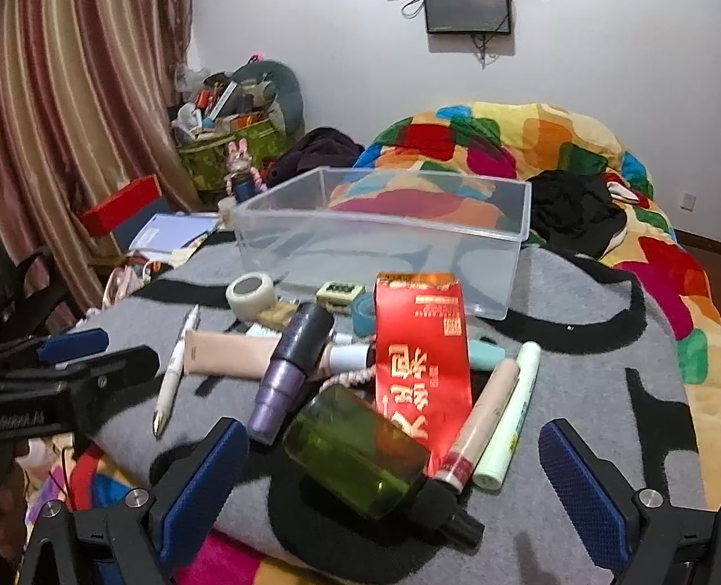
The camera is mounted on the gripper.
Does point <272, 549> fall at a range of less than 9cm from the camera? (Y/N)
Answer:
N.
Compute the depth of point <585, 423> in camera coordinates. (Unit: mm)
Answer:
168mm.
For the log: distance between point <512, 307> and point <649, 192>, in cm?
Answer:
88.9cm.
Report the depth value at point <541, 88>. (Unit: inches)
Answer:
52.6in.
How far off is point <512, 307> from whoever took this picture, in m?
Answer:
0.270m.
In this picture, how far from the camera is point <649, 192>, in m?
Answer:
0.733m.
